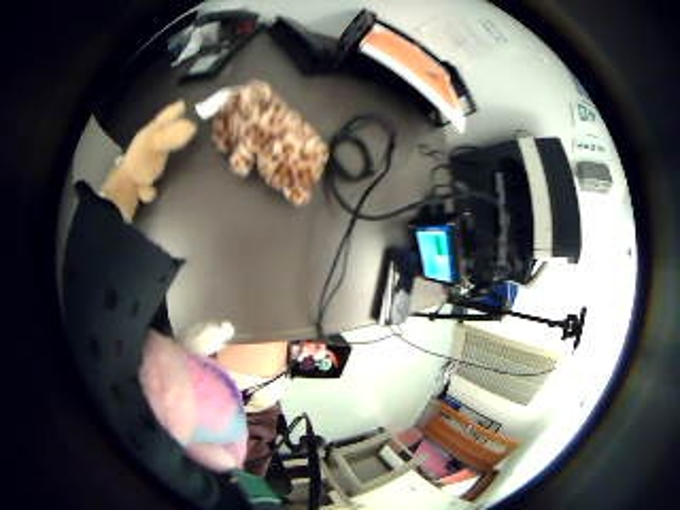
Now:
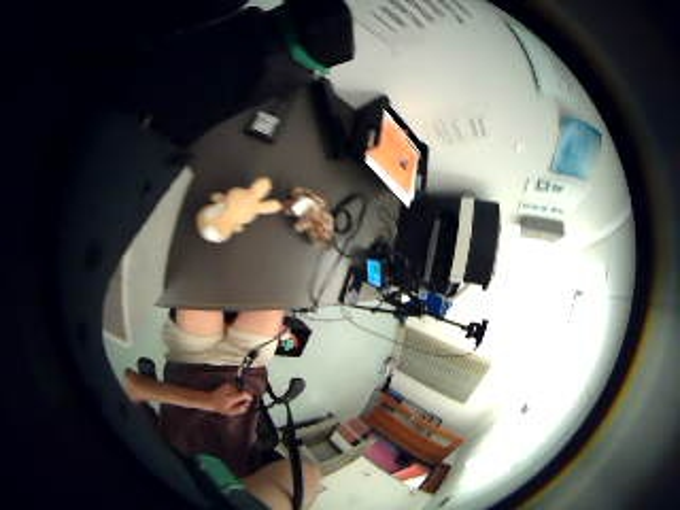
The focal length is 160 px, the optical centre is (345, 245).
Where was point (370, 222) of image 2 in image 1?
[409, 163]
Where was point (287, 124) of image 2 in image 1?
[234, 57]
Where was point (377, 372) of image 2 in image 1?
[434, 380]
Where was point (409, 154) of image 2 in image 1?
[433, 68]
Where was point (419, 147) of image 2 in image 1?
[443, 64]
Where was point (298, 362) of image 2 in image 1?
[338, 383]
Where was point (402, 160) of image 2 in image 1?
[428, 71]
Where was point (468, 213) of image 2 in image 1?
[533, 157]
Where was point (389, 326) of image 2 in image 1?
[447, 329]
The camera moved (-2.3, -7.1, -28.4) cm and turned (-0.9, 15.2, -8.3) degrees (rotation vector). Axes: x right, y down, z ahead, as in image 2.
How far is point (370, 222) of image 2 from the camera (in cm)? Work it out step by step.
Same point in image 1: (409, 163)
Lens distortion: too large to triangulate
Depth by eye: about 61.9 cm
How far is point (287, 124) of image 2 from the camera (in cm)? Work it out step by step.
Same point in image 1: (234, 57)
Lens distortion: too large to triangulate
Depth by eye: about 35.2 cm
